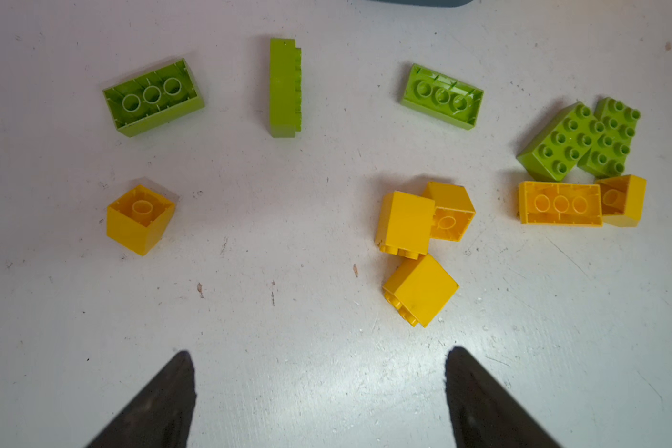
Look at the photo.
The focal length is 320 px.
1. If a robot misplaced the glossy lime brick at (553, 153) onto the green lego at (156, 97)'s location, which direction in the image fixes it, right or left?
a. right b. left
a. right
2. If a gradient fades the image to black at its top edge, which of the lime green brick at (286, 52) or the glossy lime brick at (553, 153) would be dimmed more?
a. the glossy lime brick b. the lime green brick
b. the lime green brick
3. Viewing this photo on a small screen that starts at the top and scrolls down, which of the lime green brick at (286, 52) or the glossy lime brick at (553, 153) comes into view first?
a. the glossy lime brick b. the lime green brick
b. the lime green brick
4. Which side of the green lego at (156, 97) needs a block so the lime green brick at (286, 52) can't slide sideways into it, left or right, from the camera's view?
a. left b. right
b. right
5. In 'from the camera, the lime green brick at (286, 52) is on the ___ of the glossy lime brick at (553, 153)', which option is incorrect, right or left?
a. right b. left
a. right
